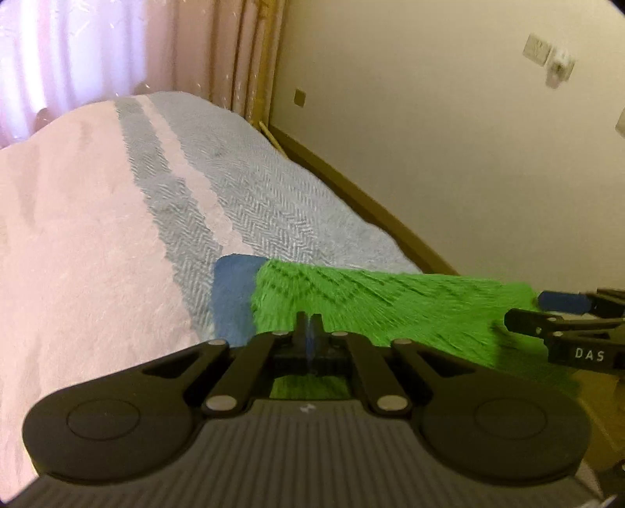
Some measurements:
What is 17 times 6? 17 times 6 is 102.
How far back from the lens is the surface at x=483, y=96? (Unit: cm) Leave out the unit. 80.0
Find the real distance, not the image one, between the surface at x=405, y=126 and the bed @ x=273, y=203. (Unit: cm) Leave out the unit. 94.7
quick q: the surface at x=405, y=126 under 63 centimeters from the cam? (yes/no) no
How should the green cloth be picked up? Pinch a fold and lift gently.
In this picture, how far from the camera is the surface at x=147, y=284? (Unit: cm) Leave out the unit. 29.1
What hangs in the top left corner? A curtain.
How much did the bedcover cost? Can't tell from the photo.
